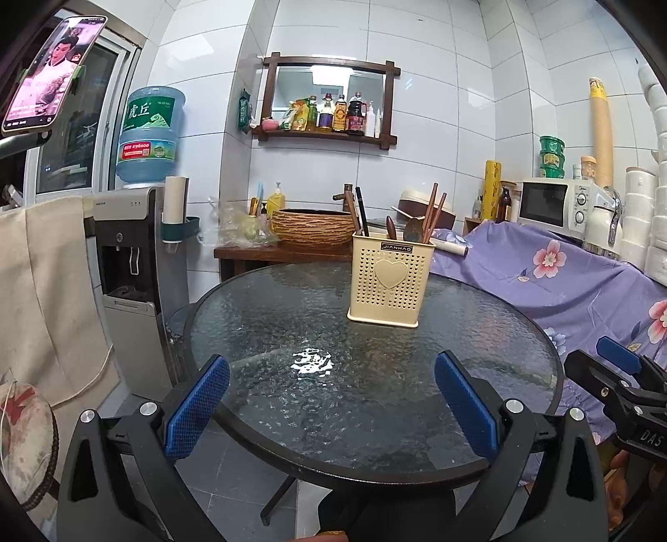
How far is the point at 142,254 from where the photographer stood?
2.356 ft

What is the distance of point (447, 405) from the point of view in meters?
0.263

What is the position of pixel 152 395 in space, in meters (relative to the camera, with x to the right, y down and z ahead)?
(-0.852, 0.542, 0.891)

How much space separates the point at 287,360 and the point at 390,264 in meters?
0.228

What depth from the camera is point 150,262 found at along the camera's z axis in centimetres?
73.2

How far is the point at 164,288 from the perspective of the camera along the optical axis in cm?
82.6

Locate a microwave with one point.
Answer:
(554, 204)

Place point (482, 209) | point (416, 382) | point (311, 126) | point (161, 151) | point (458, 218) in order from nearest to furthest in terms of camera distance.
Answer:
1. point (416, 382)
2. point (161, 151)
3. point (311, 126)
4. point (482, 209)
5. point (458, 218)

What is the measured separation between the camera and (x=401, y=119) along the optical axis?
3.977ft

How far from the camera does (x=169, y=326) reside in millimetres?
826

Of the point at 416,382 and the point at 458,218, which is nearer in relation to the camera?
the point at 416,382

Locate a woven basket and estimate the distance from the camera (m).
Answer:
(313,227), 0.967 m

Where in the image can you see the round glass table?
[479,358]

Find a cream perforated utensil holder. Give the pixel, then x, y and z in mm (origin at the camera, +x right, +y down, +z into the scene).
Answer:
[389,280], at (98, 0, 434)

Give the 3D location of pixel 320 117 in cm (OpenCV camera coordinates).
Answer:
(-6.4, -84.2, 112.6)

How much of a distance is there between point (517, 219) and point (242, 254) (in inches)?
51.49

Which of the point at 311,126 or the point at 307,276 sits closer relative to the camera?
the point at 307,276

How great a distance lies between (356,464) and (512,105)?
1.815 m

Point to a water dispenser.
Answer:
(138,267)

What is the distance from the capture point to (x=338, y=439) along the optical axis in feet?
0.709

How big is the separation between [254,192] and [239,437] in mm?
1328

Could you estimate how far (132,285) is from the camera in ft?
2.516
